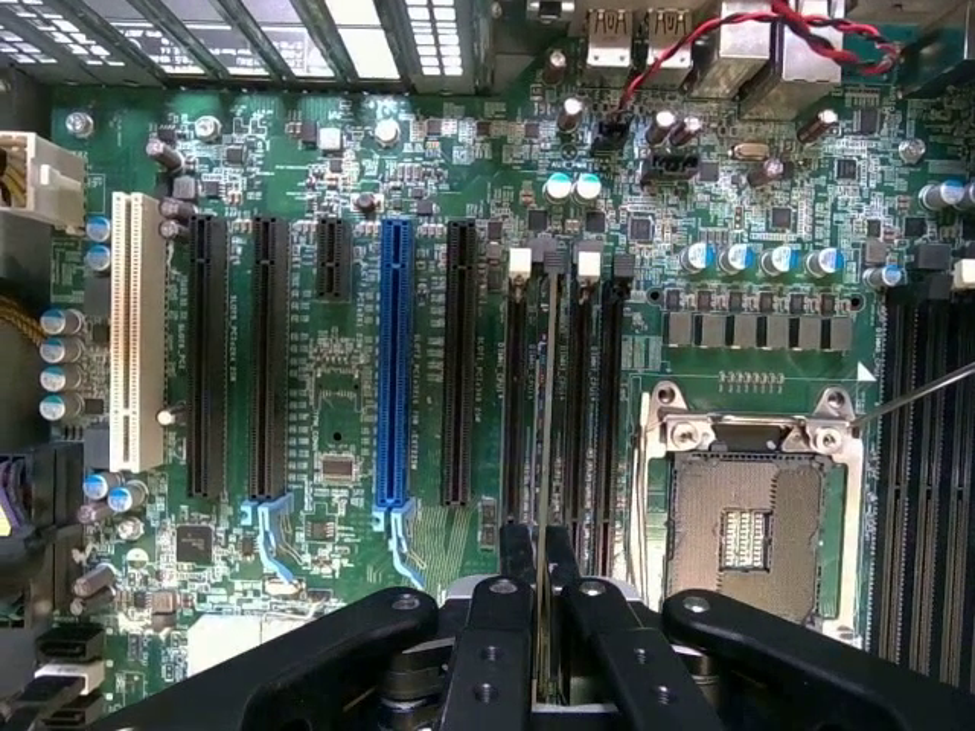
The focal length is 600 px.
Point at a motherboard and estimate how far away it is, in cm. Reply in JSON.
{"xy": [401, 326], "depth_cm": 18.9}
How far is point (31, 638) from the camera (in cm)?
19.4
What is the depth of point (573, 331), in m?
0.19
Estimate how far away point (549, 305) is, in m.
0.19
